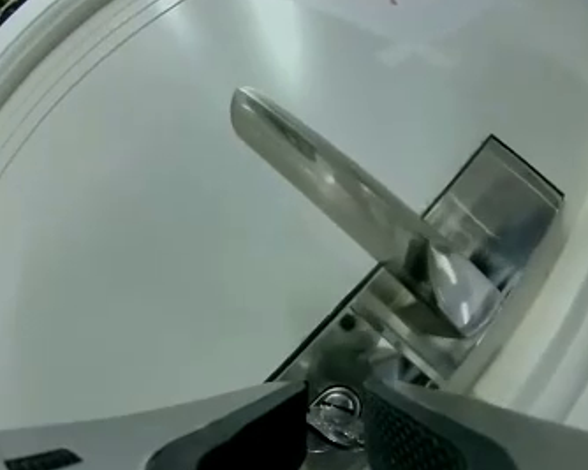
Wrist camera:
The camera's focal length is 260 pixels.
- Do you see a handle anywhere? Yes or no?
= yes
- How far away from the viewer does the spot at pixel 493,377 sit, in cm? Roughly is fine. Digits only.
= 10
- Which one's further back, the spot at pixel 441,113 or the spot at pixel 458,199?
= spot at pixel 441,113
